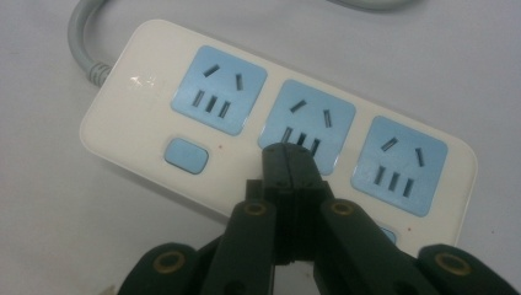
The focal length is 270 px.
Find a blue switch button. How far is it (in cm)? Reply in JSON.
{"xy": [186, 155], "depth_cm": 11.2}
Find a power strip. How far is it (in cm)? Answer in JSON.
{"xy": [184, 97], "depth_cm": 11.7}
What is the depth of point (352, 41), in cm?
15.3
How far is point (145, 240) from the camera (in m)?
0.133
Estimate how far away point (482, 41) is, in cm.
15.3
